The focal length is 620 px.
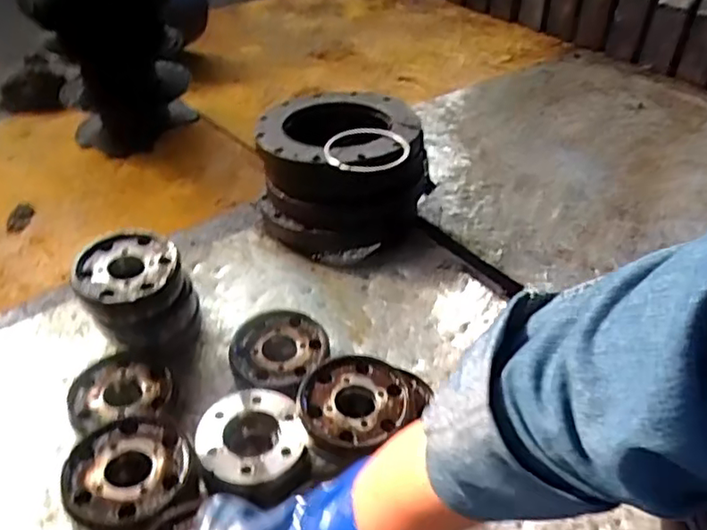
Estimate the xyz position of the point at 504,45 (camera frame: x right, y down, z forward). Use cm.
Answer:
(29.0, -42.2, 119.2)

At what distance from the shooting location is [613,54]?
1.15 metres

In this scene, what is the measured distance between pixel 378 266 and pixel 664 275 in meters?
0.62

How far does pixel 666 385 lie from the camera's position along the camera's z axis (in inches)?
8.65

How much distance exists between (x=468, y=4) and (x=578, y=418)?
1130 millimetres

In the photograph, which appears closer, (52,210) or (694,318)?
(694,318)

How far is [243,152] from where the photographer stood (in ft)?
3.60

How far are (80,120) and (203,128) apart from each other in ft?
0.72

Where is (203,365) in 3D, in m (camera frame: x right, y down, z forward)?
(-0.185, 0.123, 0.762)

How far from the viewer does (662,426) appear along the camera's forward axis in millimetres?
220

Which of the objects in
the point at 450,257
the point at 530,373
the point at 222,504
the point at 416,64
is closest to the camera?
the point at 530,373

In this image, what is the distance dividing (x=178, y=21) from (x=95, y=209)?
1.709ft

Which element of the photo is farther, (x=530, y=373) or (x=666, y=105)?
(x=666, y=105)

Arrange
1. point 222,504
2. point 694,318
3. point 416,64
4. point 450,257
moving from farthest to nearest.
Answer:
point 416,64 → point 450,257 → point 222,504 → point 694,318

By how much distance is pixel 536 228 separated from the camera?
0.92 m

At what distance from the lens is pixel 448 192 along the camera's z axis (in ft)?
3.17

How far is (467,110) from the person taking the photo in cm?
107.1

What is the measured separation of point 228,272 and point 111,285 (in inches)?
7.55

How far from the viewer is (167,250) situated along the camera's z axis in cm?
73.6

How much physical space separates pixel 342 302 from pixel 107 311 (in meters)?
0.30

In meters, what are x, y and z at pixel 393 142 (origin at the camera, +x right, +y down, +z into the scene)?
(0.053, -0.163, 0.823)

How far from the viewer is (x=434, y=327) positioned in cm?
80.1
